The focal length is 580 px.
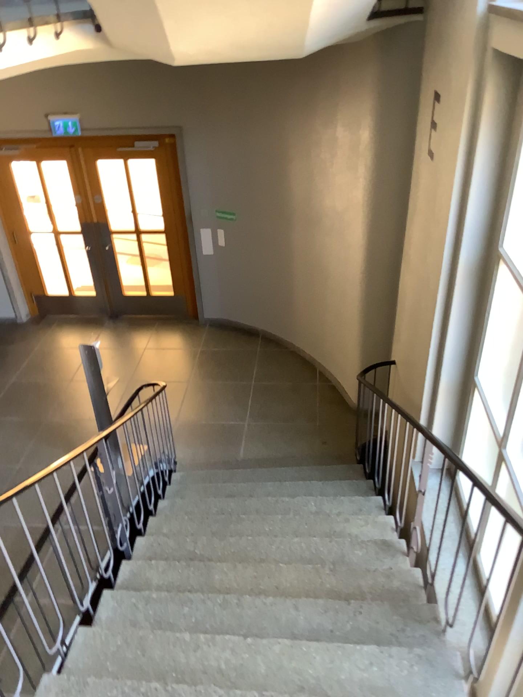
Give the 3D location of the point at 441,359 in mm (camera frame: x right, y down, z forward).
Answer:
(1178, 120, 3746)

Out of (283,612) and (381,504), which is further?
(381,504)

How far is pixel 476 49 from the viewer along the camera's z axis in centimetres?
271

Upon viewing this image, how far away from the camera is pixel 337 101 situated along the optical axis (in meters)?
4.83

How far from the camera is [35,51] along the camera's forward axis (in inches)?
137

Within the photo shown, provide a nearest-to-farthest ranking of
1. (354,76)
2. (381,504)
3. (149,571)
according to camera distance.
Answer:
(149,571) → (381,504) → (354,76)

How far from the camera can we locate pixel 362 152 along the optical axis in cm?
474

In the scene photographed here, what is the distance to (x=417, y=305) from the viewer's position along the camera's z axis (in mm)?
3871

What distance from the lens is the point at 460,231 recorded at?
324 centimetres

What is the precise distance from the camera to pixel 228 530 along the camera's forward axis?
3586mm

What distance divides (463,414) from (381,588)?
1.32m

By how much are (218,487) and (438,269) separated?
2.27m

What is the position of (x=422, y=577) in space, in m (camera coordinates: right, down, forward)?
(0.84, 1.22, 2.97)

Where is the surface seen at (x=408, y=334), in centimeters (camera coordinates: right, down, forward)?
(105, -4, 406)

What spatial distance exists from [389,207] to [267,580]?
308cm

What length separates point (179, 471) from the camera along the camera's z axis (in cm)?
475

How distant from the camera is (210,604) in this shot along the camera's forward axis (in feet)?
8.89

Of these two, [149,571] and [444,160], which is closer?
[149,571]

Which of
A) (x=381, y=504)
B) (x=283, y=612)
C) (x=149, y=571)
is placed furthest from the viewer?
(x=381, y=504)

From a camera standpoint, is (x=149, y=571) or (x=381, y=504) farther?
(x=381, y=504)

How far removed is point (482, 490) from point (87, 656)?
1.70 m

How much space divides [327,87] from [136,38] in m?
2.01

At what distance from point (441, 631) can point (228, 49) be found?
3274 mm
